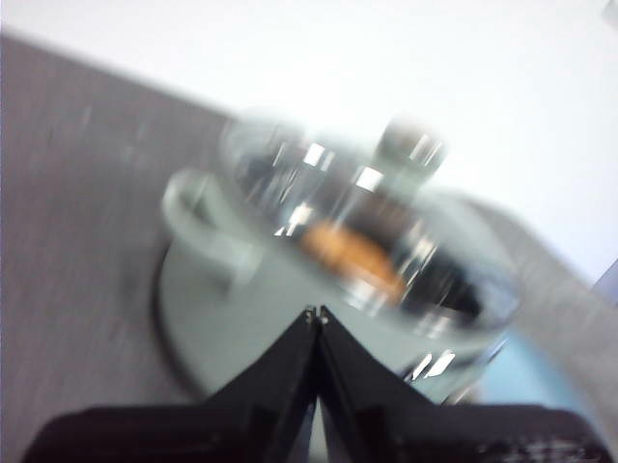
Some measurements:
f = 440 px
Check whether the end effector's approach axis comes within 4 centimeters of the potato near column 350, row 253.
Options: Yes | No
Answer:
No
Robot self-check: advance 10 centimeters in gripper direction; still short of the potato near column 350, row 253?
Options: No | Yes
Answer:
Yes
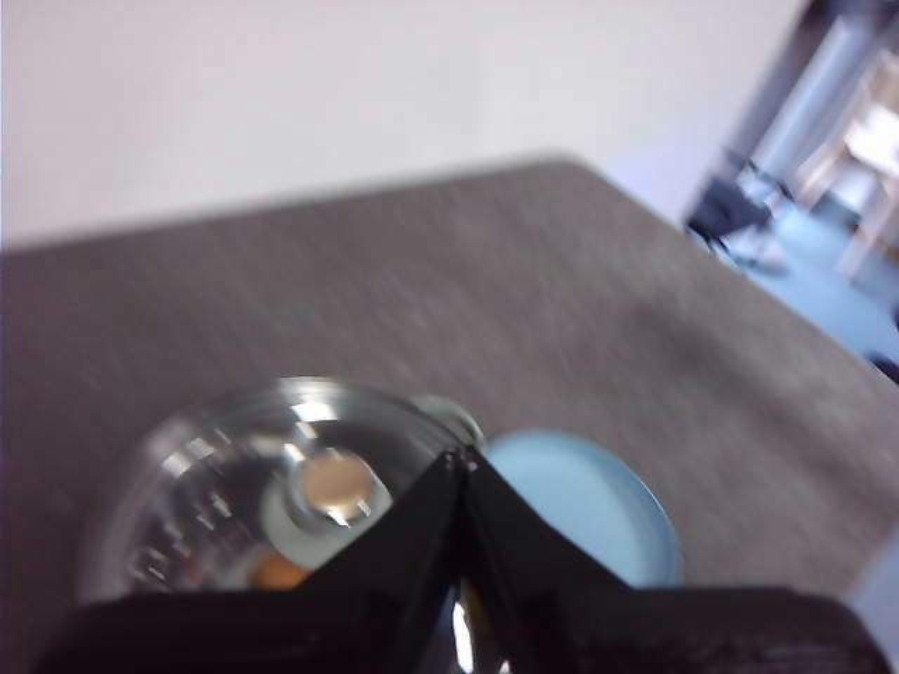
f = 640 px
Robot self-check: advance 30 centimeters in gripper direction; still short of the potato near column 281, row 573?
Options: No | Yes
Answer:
No
